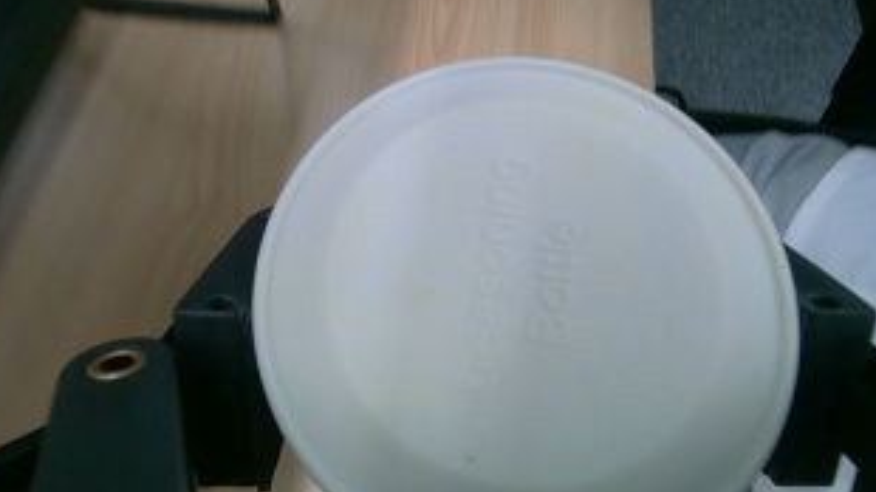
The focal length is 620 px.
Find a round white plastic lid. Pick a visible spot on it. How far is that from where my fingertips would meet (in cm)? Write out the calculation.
Where the fingertips would meet: at (476, 244), depth: about 11.4 cm
Round white plastic lid: at (527, 295), depth: about 7.5 cm
Ahead = object depth - fingertip depth = 7.5 - 11.4 = -3.9 cm
Right of the fingertips: about 0.3 cm
Down from the fingertips: about 0.4 cm
Distance = sqrt(ahead^2 + right^2 + down^2) = sqrt((-3.9)^2 + 0.3^2 + 0.4^2) = 3.9 cm
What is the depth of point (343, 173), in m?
0.080
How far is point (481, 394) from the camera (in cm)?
7.0
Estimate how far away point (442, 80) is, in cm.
8.5
